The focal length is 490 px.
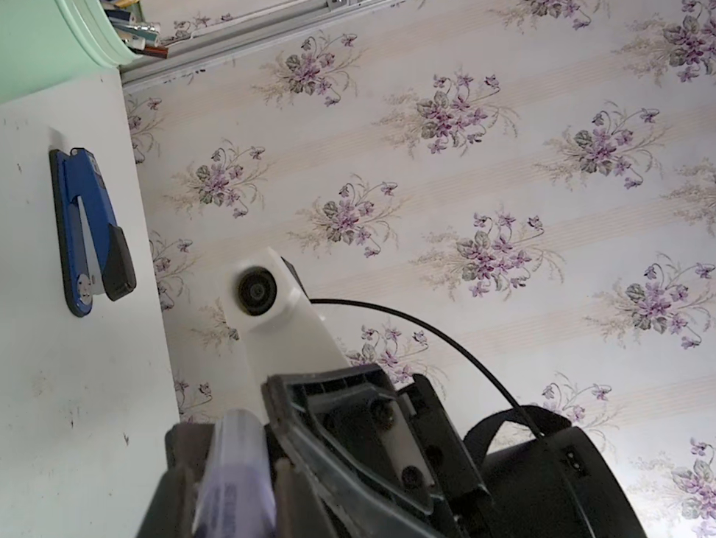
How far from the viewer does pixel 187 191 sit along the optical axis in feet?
2.555

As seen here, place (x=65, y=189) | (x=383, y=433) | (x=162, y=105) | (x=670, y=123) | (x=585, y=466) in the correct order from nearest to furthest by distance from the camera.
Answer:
(x=383, y=433), (x=585, y=466), (x=65, y=189), (x=162, y=105), (x=670, y=123)

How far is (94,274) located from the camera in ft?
1.426

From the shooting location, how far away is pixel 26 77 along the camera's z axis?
261 millimetres

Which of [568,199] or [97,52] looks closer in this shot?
[97,52]

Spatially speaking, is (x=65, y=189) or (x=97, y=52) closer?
(x=97, y=52)

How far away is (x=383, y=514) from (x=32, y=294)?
0.352m

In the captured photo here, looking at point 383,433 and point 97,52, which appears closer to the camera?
point 383,433

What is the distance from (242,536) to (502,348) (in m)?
0.767

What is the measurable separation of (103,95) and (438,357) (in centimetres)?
60.0

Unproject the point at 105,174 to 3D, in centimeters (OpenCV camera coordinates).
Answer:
(-31.3, -10.9, 55.7)

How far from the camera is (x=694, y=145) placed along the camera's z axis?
83.7 cm

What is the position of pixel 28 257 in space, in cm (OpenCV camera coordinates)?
(-27.7, -0.7, 36.9)

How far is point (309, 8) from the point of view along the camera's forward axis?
0.766 meters

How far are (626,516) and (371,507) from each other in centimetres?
14.3

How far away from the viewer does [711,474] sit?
2.703 feet

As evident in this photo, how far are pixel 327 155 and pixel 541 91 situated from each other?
0.331 m

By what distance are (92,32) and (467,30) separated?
27.03 inches

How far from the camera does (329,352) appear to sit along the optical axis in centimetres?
23.2

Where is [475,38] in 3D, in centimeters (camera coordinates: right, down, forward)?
(17.6, -34.1, 81.2)

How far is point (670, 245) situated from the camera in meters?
0.832

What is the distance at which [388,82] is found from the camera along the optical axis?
0.802 metres

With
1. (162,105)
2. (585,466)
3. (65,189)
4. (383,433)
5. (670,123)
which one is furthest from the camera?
(670,123)
